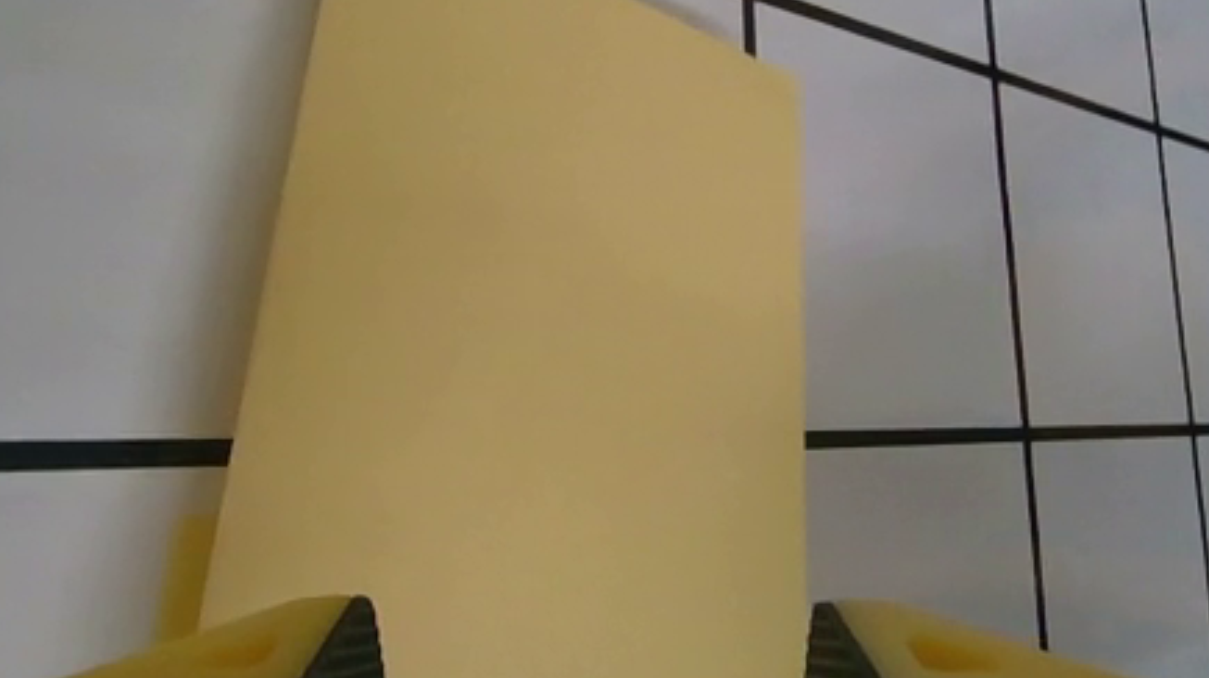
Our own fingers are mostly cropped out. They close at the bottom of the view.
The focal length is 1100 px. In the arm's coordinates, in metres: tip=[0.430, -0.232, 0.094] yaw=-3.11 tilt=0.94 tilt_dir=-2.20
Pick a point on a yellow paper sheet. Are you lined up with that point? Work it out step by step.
Yellow paper sheet: at (518, 420)
Going straight down, the gripper lands at: (229, 592)
Gap right in the picture ~ 0.049 m
Gap up in the picture ~ 0.026 m
Picture right, in the arm's axes = (cos(yaw), sin(yaw)) = (cos(-3.11), sin(-3.11)) = (-1.000, -0.032)
Picture up, in the arm's axes = (-sin(yaw), cos(yaw)) = (0.032, -1.000)
Move = gap right * picture right + gap up * picture up = 0.049 * (-1.000, -0.032) + 0.026 * (0.032, -1.000) = (-0.048, -0.028) m
Goal = tip + move = (0.430, -0.232) + (-0.048, -0.028) = (0.382, -0.260) m
Distance to move = sqrt((-0.048)**2 + (-0.028)**2) = 0.056 m
Lined up (within 0.02 m)? 0.056 >= 0.02, so no
